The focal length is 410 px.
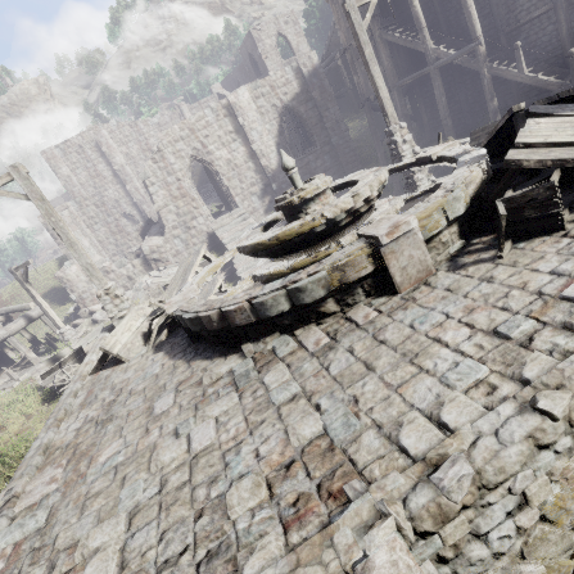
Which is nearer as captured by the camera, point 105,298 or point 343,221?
point 343,221

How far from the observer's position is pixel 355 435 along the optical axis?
321 cm

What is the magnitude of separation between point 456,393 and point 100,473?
4.15m

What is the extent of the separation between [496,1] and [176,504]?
2407 cm

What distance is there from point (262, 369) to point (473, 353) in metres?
2.64

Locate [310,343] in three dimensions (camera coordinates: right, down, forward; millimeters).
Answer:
(300, 717, 5076)

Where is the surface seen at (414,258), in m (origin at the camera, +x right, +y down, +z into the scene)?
(1.61, -0.34, 5.12)

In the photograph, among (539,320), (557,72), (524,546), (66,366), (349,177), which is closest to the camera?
(524,546)

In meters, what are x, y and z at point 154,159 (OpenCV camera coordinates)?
(-7.85, -7.52, 26.08)

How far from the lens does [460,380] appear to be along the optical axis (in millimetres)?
3151

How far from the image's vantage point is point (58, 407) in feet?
25.3

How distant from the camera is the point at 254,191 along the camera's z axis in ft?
91.3

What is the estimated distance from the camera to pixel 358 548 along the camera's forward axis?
7.16 ft

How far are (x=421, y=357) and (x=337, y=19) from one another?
24553 mm

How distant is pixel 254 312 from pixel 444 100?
20.0 meters

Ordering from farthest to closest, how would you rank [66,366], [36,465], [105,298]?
[66,366] > [105,298] > [36,465]

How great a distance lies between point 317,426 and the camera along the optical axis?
3506 millimetres

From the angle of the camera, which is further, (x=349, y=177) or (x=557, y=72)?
(x=557, y=72)

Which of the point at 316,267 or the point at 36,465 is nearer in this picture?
the point at 316,267

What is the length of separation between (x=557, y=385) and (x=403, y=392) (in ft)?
3.90

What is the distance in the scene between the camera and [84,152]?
4302 cm

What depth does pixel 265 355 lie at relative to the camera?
18.1 ft

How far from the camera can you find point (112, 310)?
11.9 m
